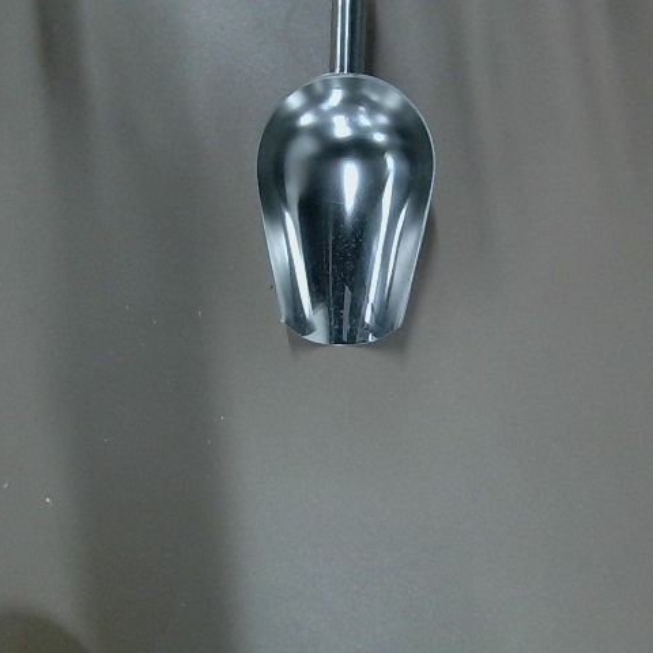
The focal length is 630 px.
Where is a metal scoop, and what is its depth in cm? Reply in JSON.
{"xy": [346, 231], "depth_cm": 34.3}
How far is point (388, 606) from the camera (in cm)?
37.0
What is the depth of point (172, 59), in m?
0.38
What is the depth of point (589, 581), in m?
0.37
